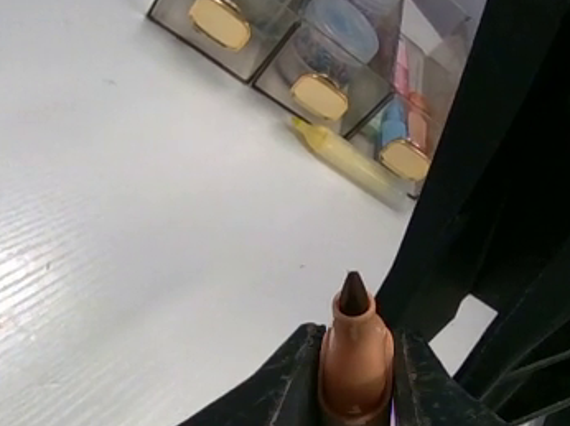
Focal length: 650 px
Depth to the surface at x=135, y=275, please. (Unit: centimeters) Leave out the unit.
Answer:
33.3
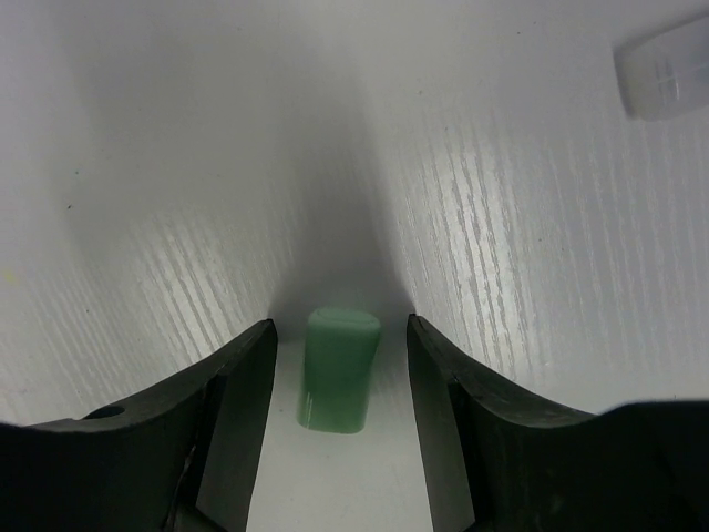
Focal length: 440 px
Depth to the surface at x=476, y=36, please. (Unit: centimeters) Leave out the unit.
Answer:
12.5
